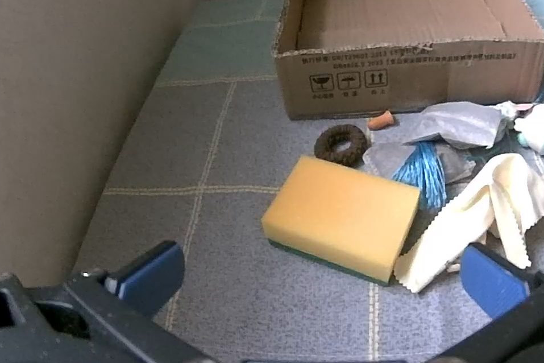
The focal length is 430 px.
Which way the cream cloth at column 506, row 198 moves to reach the cardboard box at column 392, row 28, left or right in the image: left.
In this photo, the way the yellow sponge must go, left or right, to reach the cream cloth at column 506, row 198 is right.
In image terms, the vertical direction the cardboard box at column 392, row 28 must move to reach the cream cloth at column 506, row 198 is down.
Vertical direction in the photo, the yellow sponge to the cardboard box at column 392, row 28: up.
Pushing the cardboard box at column 392, row 28 to the yellow sponge moves it, in depth from the camera, closer
